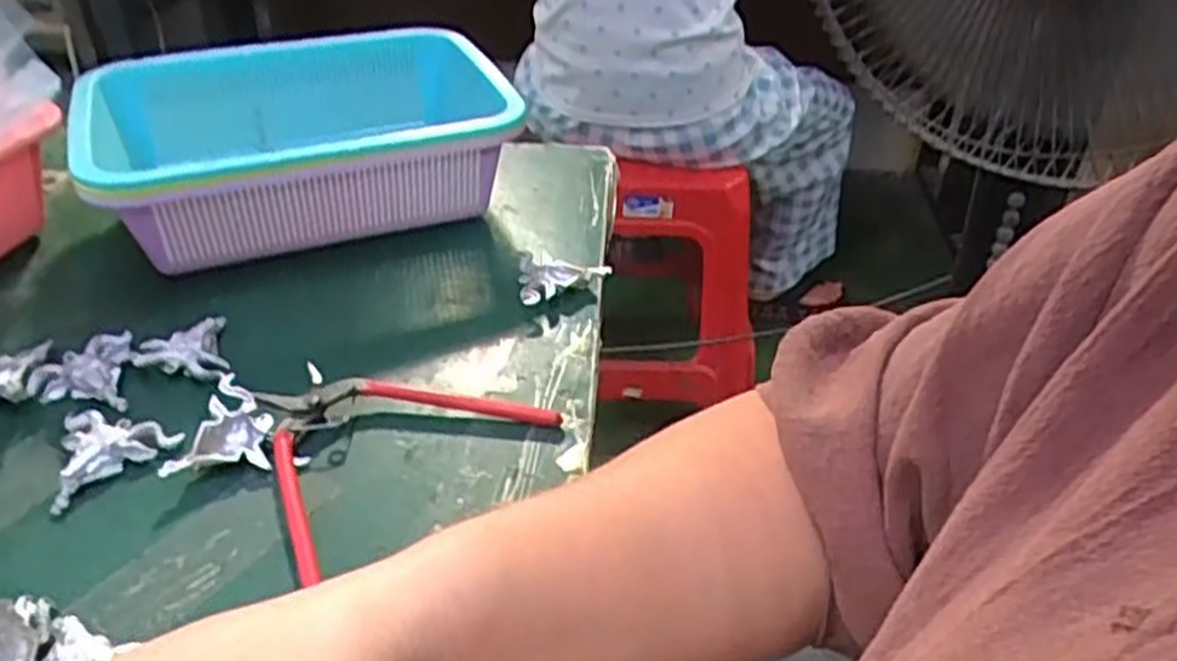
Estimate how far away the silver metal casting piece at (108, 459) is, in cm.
42.6
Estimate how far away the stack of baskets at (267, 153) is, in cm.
58.9
